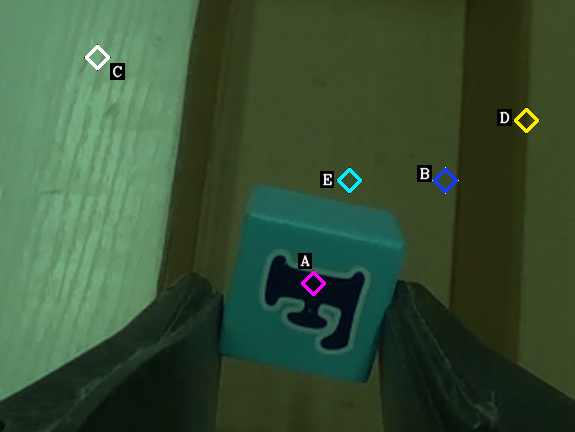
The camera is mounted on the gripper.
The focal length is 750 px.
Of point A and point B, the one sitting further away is point B.
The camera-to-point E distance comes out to 25.5 centimeters.
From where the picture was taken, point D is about 20.7 centimeters away.
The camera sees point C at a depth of 26.4 centimeters.
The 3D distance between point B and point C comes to 13.0 centimeters.
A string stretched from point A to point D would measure 10.8 centimeters.
